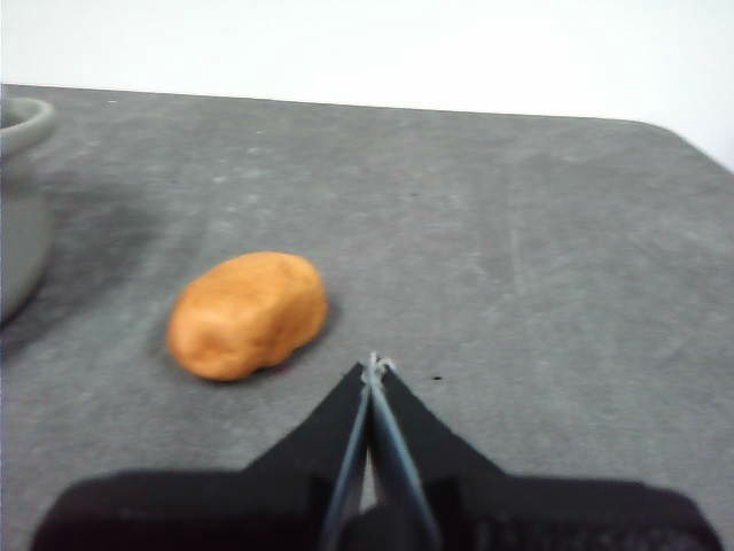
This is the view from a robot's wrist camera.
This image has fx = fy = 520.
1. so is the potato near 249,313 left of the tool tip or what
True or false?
true
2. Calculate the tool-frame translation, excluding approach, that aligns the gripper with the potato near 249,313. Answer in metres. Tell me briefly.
Shift 0.063 m left and 0.039 m down.
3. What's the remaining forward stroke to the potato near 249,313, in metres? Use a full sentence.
In the pointing direction, the distance still to close between the jaws and the potato near 249,313 is 0.117 m.
